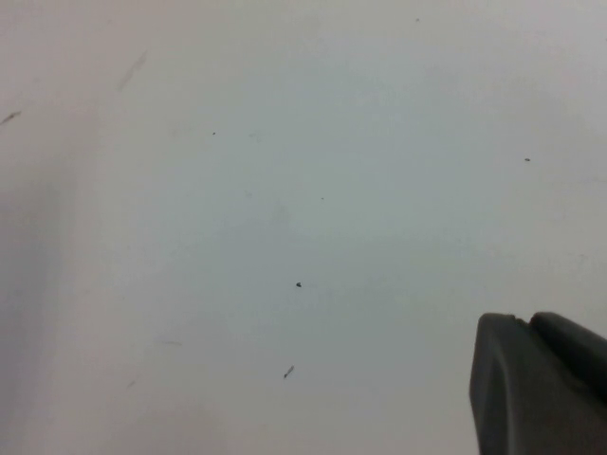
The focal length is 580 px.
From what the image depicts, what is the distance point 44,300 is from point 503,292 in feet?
0.809

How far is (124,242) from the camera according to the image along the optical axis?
0.344m

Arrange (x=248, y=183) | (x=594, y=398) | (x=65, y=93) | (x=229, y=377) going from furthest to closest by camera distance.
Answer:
(x=65, y=93) > (x=248, y=183) > (x=229, y=377) > (x=594, y=398)

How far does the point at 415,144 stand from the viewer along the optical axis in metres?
0.366

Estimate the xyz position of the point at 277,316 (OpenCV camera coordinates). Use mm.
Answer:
(-15, 43, 296)

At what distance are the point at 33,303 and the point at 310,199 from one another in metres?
0.167

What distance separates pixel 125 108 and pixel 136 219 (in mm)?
109

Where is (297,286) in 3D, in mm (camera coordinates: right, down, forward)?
(-5, 29, 307)

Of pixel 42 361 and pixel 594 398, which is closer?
pixel 594 398

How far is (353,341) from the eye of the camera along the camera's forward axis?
28.1 centimetres

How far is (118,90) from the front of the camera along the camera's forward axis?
0.433 metres

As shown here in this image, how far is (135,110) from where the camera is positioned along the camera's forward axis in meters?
0.418

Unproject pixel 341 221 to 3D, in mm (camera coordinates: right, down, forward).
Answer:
(21, -7, 332)

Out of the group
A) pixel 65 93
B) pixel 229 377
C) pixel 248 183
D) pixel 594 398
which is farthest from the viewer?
pixel 65 93

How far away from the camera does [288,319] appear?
0.966 feet

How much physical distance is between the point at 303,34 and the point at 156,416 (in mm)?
312

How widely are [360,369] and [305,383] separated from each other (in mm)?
27

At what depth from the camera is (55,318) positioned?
316 millimetres

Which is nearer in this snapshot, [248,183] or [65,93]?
[248,183]

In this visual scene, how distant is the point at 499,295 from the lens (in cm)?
28.7

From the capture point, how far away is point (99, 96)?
43.0cm

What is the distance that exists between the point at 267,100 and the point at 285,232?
0.408 feet

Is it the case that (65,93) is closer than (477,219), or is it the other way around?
(477,219)
